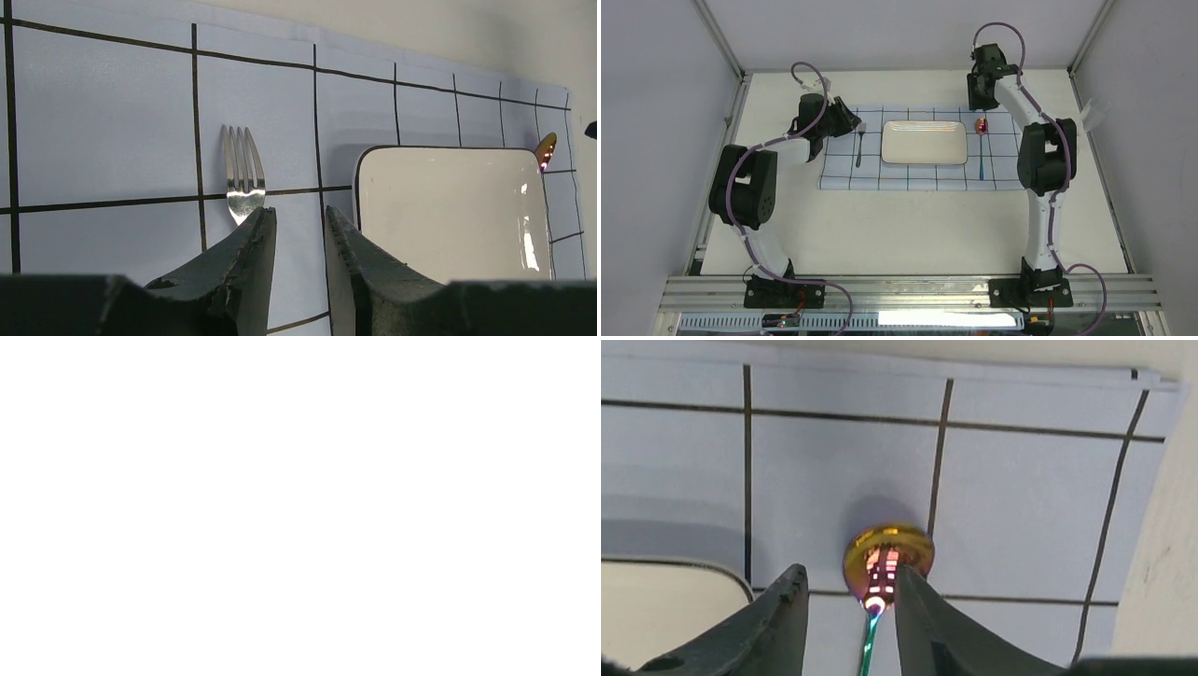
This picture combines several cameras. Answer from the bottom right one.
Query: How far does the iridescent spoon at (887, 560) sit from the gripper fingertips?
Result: 5.0 cm.
